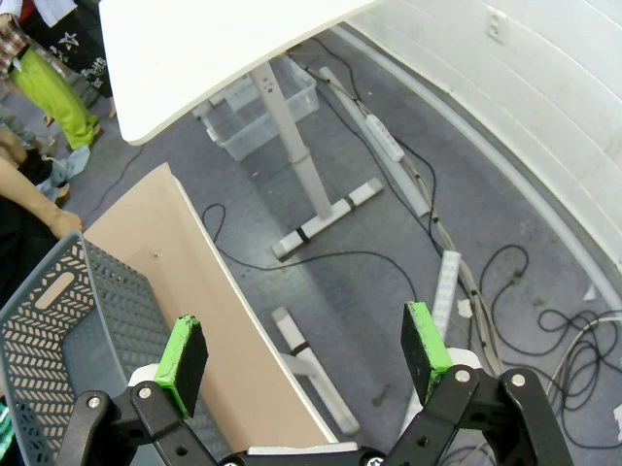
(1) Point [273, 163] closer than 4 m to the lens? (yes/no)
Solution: Yes.
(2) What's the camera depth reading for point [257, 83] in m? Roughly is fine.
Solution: 0.70
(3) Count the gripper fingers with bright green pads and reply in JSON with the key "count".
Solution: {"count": 2}
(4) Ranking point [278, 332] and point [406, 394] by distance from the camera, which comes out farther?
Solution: point [278, 332]
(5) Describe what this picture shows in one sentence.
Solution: A gripper with green-padded fingers is held above a tan tabletop with a grey-blue plastic basket, next to a white table, with cables and power strips on the grey floor by a white wall and people at the upper left.
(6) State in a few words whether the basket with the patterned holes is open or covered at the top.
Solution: Open at the top
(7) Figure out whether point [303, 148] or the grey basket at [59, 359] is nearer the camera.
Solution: grey basket at [59, 359]
